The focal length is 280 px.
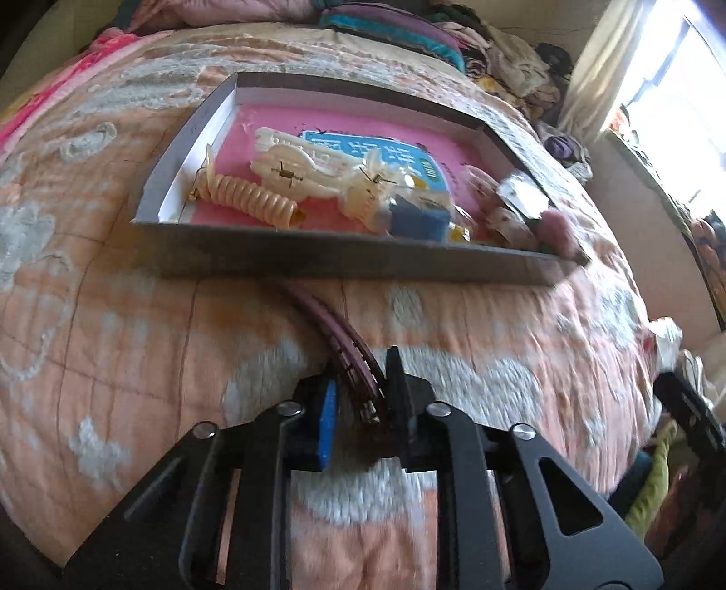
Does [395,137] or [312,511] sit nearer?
[312,511]

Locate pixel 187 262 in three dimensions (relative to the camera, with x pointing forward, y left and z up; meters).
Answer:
(0.106, 0.078, 0.012)

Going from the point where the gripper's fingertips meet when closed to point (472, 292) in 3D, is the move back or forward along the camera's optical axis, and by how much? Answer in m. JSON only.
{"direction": "forward", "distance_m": 0.038}

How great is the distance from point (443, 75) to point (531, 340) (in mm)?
795

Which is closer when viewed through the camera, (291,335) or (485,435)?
(485,435)

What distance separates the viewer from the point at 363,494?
98 millimetres

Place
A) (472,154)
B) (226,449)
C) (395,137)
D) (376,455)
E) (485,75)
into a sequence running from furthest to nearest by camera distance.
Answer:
1. (485,75)
2. (472,154)
3. (395,137)
4. (376,455)
5. (226,449)

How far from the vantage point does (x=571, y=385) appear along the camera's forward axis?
0.525ft

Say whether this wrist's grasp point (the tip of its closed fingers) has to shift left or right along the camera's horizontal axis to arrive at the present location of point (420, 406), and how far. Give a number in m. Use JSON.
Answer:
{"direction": "right", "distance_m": 0.019}

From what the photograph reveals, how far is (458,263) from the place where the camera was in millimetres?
141

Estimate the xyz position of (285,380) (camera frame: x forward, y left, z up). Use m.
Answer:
(0.114, 0.033, -0.040)

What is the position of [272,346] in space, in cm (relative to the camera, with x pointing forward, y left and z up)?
(11.9, 4.0, -2.6)

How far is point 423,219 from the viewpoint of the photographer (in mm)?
127

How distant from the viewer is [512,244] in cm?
16.8

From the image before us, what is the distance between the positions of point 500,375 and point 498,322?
0.036m

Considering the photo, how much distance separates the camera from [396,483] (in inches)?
4.08

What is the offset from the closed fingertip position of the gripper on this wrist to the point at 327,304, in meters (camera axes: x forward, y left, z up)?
(0.007, 0.017, 0.027)

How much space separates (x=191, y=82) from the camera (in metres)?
0.234

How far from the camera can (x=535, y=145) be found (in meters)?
0.469

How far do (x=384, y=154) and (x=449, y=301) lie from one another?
137mm

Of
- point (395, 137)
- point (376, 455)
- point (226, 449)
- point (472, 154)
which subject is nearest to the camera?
point (226, 449)

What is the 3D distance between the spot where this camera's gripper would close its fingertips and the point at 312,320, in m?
0.030

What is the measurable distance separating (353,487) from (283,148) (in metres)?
0.178

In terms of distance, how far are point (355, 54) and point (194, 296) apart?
0.630 meters

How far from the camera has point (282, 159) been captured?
0.467 ft

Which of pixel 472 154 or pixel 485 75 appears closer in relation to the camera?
pixel 472 154

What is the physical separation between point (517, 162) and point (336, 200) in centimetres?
21.8
